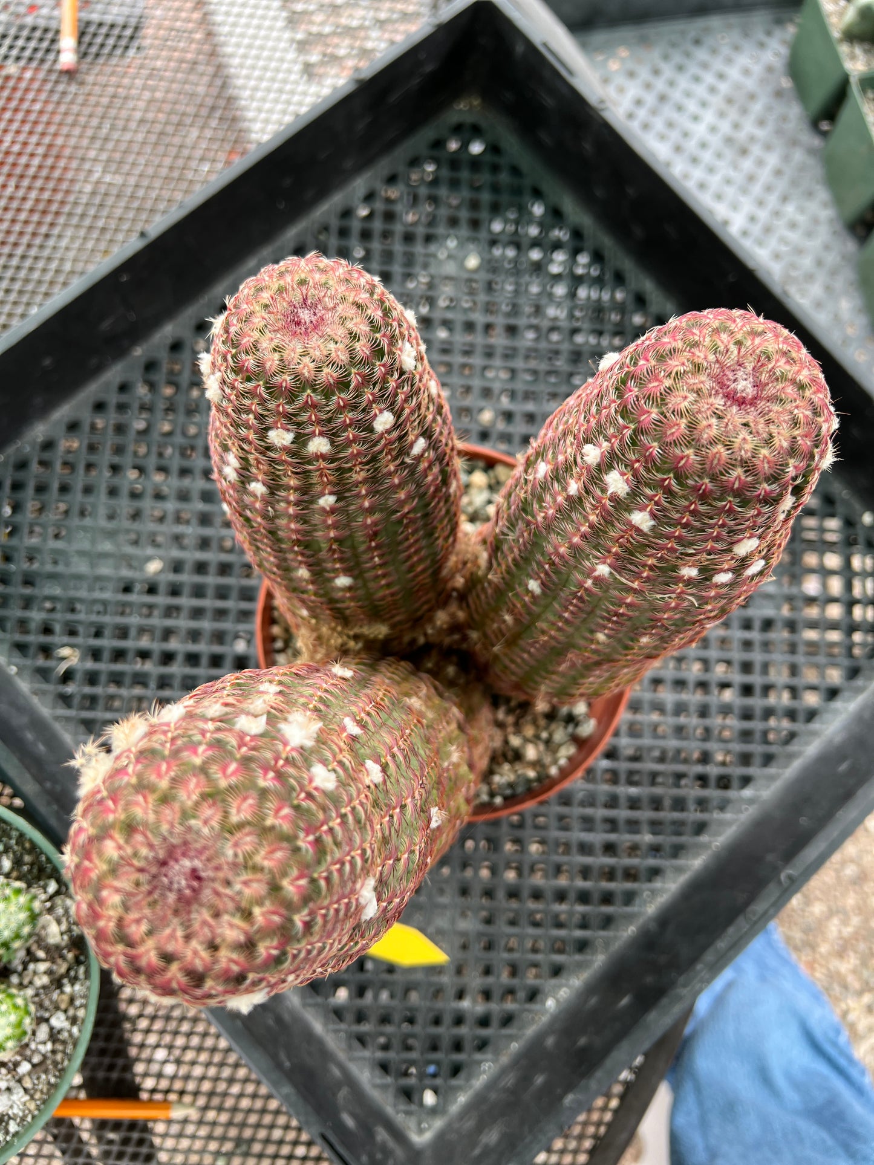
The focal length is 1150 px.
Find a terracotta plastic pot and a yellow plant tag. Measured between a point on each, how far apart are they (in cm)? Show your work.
Terracotta plastic pot: at (598, 706), depth ≈ 46.2 cm
Yellow plant tag: at (407, 948), depth ≈ 42.3 cm
Offset in the image plane ≈ 11.3 cm
Depth offset = 46.2 − 42.3 = 3.9 cm
Straight-line distance = √(offset in the image plane² + depth offset²) = √(11.3² + 3.9²) = 12.0 cm
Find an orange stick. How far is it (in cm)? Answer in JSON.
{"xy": [125, 1109], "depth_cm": 46.3}
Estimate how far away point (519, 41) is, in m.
0.47
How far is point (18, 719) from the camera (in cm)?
45.0
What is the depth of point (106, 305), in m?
0.47
